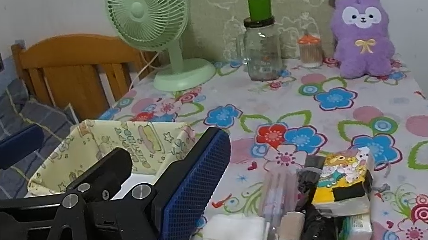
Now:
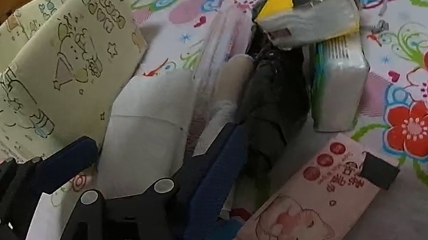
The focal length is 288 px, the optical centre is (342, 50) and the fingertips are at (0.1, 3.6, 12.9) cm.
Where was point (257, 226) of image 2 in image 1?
out of view
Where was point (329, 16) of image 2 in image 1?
[353, 206]
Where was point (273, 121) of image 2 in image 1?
out of view
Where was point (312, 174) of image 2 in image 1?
out of view
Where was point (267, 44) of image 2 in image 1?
[315, 211]
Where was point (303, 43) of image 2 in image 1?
[337, 215]
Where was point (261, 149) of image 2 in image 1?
out of view
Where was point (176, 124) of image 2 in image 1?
out of view
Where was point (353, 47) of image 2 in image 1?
[365, 219]
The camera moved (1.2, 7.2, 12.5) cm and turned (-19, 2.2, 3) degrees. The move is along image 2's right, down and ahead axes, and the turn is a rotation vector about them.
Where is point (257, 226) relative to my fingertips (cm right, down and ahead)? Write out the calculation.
Match in image 1: out of view, so can't triangulate
Estimated depth ≈ 11.2 cm
Right of the camera ≈ -3.9 cm
Down from the camera ≈ 8.2 cm
From the fingertips = (right, down, depth) - fingertips = (-3.9, 8.2, 11.2) - (0.1, 3.6, 12.9) = (-4.0, 4.6, -1.7) cm
Would the fingertips close on that exact spot? no
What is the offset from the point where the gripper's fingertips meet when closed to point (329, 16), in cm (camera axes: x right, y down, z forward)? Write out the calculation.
Match in image 1: (353, 206)
Lens distortion: too large to triangulate
Estimated depth ≈ 13.7 cm
Right of the camera = (x - centre x) * depth / focal length = (329 - 342) * 13.7 / 288 = -0.6 cm
Down from the camera = (y - centre y) * depth / focal length = (16 - 50) * 13.7 / 288 = -1.6 cm
From the fingertips = (right, down, depth) - fingertips = (-0.6, -1.6, 13.7) - (0.1, 3.6, 12.9) = (-0.7, -5.2, 0.8) cm
Would the fingertips close on that exact spot? no
